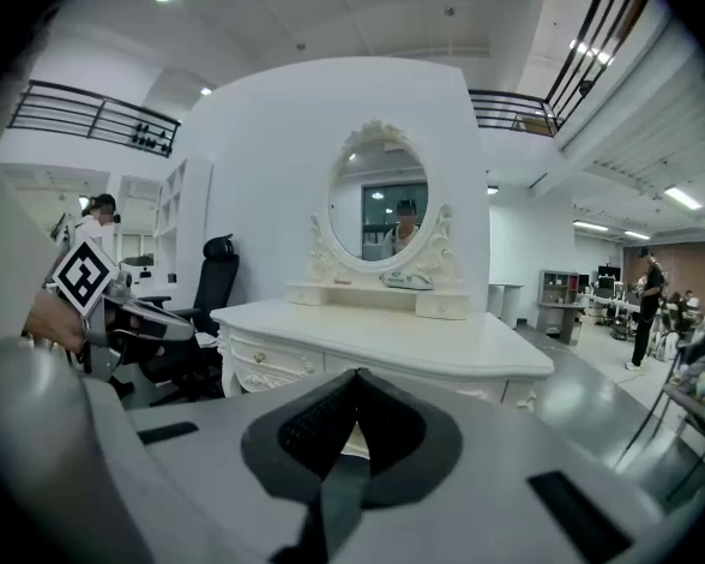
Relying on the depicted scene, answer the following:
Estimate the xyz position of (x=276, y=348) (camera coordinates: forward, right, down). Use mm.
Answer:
(449, -203, 176)

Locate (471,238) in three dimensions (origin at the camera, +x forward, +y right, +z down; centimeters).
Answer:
(59.5, 44.6, -16.5)

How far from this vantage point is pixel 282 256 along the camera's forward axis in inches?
37.04

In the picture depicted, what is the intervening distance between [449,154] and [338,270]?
678mm

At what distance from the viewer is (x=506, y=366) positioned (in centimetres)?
24.2

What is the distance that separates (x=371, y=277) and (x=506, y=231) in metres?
3.329

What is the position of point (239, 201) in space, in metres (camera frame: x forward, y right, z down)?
(1.085, -0.785, -0.558)

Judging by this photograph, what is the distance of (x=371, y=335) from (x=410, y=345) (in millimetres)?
100

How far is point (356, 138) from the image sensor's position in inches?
27.73

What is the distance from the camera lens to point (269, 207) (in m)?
0.961

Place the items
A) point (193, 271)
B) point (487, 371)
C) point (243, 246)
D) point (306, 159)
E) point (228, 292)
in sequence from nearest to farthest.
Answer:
point (487, 371) < point (306, 159) < point (228, 292) < point (243, 246) < point (193, 271)

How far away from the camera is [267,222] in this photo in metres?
0.972

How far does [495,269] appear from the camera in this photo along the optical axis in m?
2.673

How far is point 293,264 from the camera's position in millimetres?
914

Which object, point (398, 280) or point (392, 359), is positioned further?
point (398, 280)

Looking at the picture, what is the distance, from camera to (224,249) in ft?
3.337

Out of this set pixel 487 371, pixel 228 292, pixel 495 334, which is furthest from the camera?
pixel 228 292

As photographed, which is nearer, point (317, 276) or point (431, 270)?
point (431, 270)

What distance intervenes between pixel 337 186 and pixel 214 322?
3.515ft

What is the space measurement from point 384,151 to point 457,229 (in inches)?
18.49

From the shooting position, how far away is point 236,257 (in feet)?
3.240

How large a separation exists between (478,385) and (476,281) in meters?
0.466

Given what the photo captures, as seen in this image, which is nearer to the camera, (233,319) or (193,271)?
(233,319)
